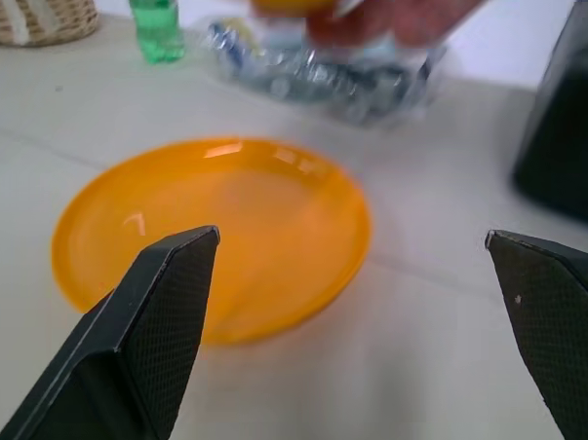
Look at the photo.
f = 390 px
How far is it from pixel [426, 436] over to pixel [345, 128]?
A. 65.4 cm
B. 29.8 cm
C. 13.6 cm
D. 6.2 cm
B.

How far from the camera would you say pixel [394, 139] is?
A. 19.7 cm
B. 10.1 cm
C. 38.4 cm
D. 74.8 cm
C.

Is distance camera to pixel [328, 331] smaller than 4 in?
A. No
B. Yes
A.

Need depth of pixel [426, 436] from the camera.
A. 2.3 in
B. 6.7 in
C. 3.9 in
B.

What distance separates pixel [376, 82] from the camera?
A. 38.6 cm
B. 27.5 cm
A.

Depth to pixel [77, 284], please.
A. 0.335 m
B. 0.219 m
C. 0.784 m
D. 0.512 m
B.

